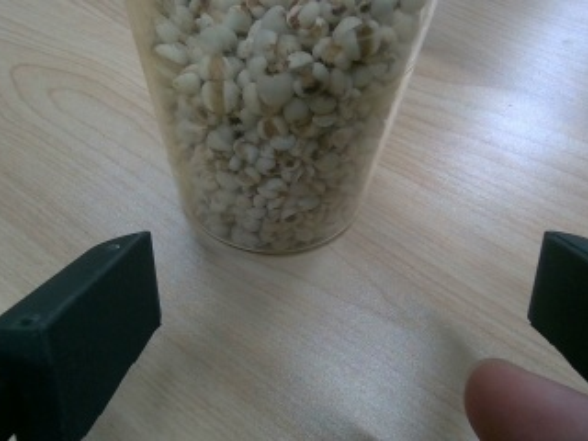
- Is the separation between the spot at column 217, row 184 and the camera under 7 cm? Answer yes or no.
- No.
- camera distance: the spot at column 89, row 388 less than the spot at column 434, row 283? Answer yes or no.
- Yes.
- From where the camera is, is the spot at column 515, row 272 the more distant one compared to the spot at column 90, row 67? Answer yes or no.
- No.
- Is distance camera to the spot at column 357, row 272 smaller than 20 cm? Answer yes or no.
- Yes.
- Tell me how far into the scene the spot at column 144, row 184 sits, measured from the camera. In centimetres, please.
- 16.6 cm.
